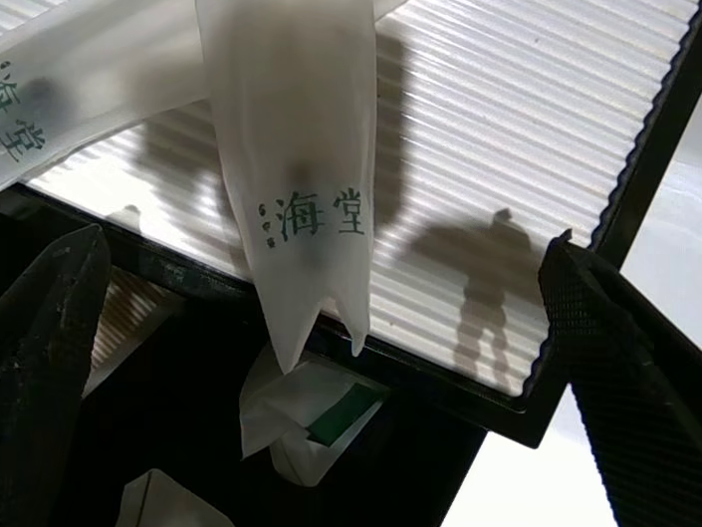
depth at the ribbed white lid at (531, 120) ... 16.4 cm
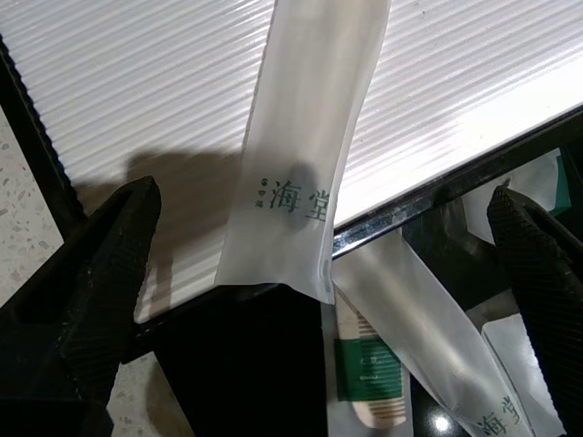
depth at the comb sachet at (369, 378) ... 19.9 cm
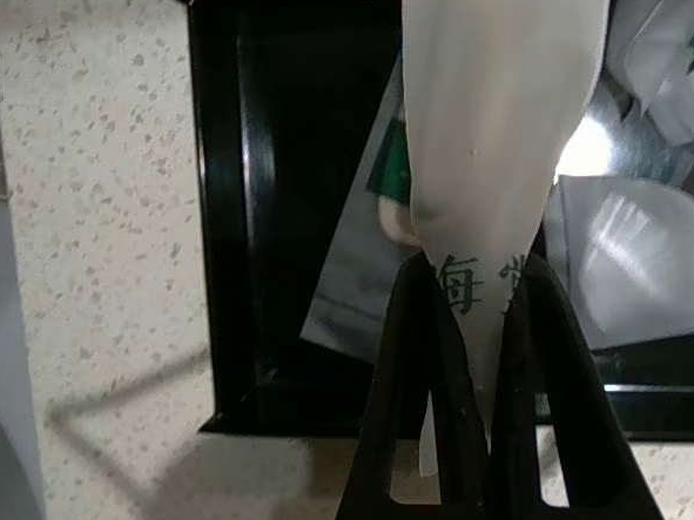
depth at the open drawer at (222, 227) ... 27.9 cm
